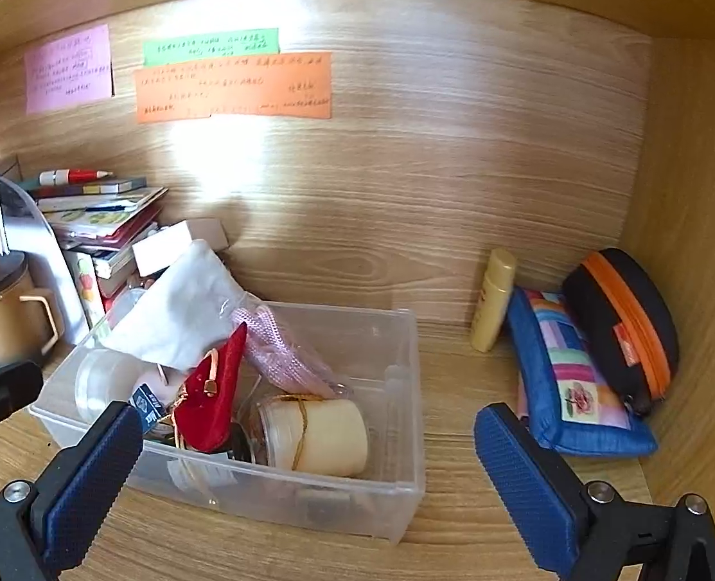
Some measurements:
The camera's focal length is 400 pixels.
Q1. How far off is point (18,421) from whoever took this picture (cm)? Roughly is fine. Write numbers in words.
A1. Twenty-five centimetres

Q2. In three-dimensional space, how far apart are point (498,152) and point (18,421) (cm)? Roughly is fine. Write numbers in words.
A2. Fifty-two centimetres

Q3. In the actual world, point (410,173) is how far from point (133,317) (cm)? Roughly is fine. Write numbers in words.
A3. Twenty-seven centimetres

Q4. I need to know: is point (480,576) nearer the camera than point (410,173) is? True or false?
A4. True

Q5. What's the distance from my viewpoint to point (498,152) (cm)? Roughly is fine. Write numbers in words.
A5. Thirty-four centimetres

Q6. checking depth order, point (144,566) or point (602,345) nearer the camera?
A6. Point (144,566)

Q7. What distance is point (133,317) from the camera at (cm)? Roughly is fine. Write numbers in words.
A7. Twenty-five centimetres

